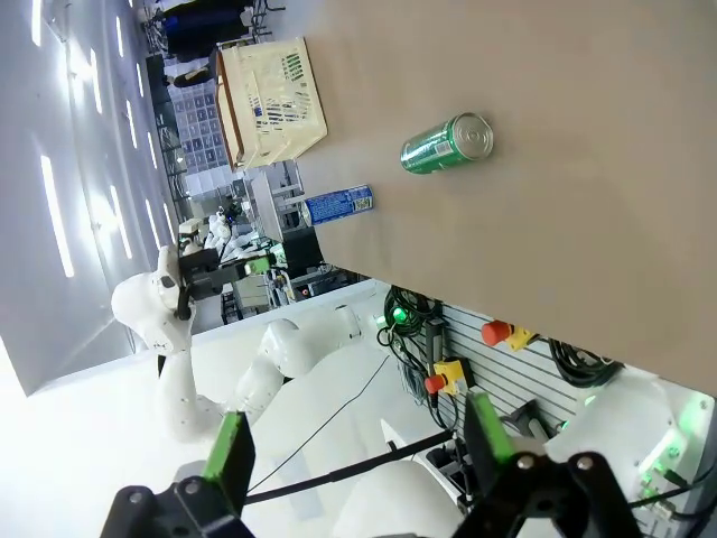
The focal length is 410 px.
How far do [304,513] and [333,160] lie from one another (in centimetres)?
175.3

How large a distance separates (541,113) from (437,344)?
0.692 metres

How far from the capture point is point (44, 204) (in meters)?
2.410

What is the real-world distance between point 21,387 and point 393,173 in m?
2.224

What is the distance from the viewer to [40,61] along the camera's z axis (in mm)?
2451

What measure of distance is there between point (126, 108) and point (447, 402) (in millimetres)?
5924

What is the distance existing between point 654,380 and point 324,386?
1708mm

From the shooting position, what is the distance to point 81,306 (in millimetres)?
2670

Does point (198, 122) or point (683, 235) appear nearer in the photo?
point (683, 235)

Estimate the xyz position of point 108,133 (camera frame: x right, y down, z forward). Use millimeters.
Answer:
(-2984, -1724, 4047)

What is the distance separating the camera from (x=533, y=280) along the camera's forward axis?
0.416 metres

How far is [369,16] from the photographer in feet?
1.783

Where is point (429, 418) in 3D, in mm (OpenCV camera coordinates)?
(242, 465, 1265)

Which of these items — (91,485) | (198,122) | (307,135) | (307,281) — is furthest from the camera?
(198,122)

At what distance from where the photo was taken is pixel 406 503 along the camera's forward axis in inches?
14.47

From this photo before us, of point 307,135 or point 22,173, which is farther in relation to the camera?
point 22,173

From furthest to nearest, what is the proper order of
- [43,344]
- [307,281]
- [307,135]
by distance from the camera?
[307,281], [43,344], [307,135]

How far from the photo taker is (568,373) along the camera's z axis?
53.2 cm

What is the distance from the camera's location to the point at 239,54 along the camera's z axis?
30.74 inches

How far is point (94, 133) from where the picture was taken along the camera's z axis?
3.620 meters

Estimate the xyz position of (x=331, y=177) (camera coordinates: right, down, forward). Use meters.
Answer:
(-0.061, -0.242, 0.968)

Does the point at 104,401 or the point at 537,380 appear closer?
the point at 537,380

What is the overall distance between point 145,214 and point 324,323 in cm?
479.3
